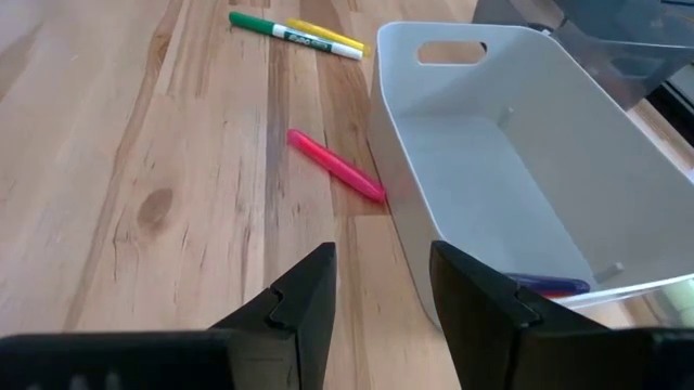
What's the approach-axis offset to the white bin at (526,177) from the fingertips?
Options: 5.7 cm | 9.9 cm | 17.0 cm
17.0 cm
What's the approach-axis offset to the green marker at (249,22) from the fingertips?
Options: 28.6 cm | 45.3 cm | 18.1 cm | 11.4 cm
28.6 cm
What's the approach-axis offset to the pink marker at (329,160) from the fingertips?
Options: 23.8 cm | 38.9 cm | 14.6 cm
14.6 cm
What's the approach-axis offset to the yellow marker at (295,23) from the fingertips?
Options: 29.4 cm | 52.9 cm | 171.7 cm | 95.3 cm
29.4 cm
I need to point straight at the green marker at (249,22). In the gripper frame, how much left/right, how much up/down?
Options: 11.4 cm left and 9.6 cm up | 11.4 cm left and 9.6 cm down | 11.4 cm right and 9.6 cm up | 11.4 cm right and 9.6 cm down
11.4 cm left and 9.6 cm up
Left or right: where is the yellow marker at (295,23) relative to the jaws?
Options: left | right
left
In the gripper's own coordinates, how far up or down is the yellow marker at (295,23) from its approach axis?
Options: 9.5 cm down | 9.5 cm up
9.5 cm up
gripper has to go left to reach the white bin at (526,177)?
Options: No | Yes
No
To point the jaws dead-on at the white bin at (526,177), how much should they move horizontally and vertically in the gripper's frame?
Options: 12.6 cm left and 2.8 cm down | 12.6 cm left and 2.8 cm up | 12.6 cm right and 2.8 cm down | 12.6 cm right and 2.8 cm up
12.6 cm right and 2.8 cm down
